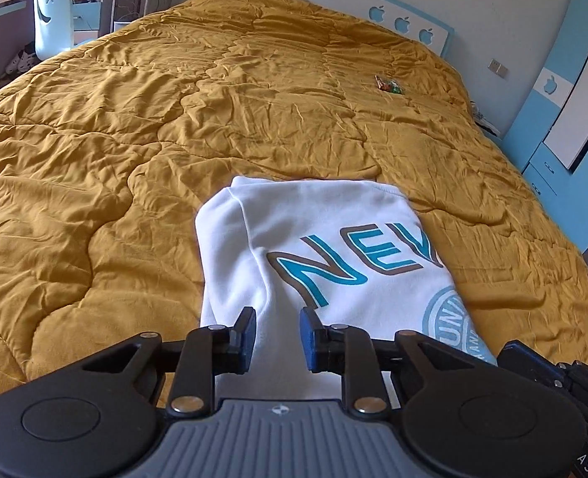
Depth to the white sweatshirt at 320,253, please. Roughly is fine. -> About 29 cm.
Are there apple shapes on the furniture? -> Yes, there are apple shapes.
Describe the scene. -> A folded white garment with large teal and brown lettering lies on a wrinkled mustard quilt covering a bed. A small colourful item sits further back on the quilt, and blue and white furniture with apple shapes stands around it. A black gripper is visible at the bottom of the view.
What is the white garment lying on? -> The white garment is lying on a mustard-yellow quilt.
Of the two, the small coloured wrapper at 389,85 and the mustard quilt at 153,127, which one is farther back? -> The small coloured wrapper.
